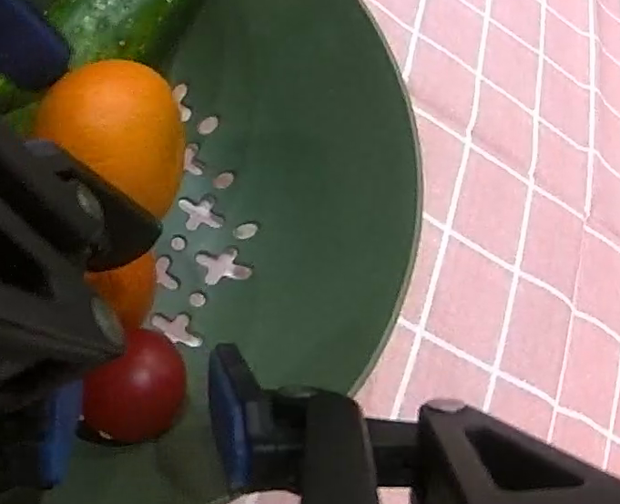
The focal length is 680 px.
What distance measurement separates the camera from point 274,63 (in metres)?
0.21

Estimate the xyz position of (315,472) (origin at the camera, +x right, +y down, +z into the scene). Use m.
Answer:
(0.002, 0.028, 0.084)

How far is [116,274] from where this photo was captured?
0.17m

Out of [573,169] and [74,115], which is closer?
[74,115]

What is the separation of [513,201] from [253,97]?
0.466 feet

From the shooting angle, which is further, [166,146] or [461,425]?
[166,146]

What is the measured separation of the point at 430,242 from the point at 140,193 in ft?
0.49

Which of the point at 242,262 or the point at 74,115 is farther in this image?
the point at 242,262

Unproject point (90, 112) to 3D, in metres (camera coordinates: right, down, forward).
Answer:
(-0.048, -0.031, 0.143)

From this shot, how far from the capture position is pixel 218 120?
0.776 ft

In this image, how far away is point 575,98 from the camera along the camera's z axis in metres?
0.36

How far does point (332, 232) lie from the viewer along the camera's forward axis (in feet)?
0.64

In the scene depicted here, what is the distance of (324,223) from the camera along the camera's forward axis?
19.8cm

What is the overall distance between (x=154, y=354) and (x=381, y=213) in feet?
0.23

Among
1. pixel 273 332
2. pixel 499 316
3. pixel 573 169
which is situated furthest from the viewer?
pixel 573 169

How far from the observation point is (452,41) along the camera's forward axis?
0.33 metres

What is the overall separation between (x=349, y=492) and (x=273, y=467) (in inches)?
1.35

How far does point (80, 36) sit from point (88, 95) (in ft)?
0.12

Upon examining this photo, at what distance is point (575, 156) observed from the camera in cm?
33.7

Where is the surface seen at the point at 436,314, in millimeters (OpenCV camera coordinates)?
(50, 24, 263)

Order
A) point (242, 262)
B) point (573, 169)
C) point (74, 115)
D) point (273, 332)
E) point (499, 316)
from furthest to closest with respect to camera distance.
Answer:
1. point (573, 169)
2. point (499, 316)
3. point (242, 262)
4. point (273, 332)
5. point (74, 115)

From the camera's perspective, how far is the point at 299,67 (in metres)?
0.21

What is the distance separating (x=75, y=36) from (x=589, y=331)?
9.91 inches
